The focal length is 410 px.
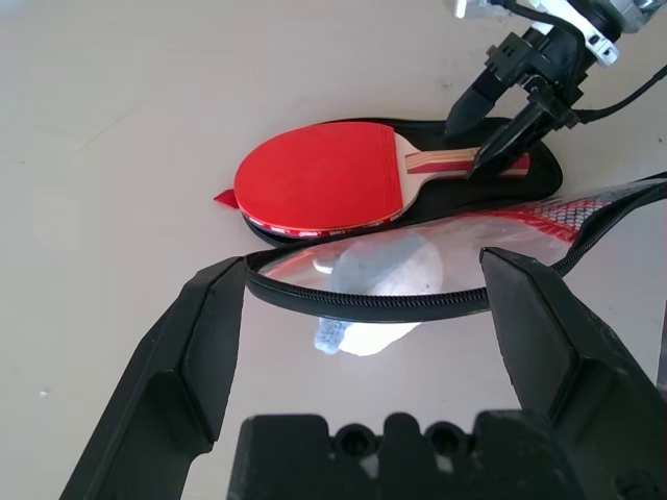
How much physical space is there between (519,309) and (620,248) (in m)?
0.274

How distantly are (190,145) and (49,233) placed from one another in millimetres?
163

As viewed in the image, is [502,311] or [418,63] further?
[418,63]

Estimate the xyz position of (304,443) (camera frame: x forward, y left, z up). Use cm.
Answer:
(6.2, 0.5, -2.9)

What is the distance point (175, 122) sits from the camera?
48.1 centimetres

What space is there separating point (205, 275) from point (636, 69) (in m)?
0.546

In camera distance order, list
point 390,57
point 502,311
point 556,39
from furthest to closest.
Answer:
point 390,57, point 556,39, point 502,311

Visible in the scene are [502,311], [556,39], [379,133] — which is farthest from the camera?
[379,133]

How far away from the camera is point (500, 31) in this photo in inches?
21.64

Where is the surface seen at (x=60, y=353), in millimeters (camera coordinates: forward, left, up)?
(301, 202, -74)

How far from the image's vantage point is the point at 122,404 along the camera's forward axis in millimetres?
71

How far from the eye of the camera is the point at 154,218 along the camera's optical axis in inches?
15.05

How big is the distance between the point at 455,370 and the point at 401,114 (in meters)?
0.295

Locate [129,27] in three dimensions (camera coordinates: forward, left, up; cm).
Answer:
(67.1, 33.8, 37.2)

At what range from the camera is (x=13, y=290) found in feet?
1.122

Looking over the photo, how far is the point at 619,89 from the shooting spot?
435 millimetres

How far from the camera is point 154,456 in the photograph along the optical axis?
0.074m

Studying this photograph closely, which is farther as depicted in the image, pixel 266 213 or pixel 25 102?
pixel 25 102

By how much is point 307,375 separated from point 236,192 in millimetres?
171

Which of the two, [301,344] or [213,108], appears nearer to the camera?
[301,344]

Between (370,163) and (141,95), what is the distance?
34.9 centimetres

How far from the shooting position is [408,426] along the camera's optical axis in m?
0.063

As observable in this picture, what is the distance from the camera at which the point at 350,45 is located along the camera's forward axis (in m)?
0.564
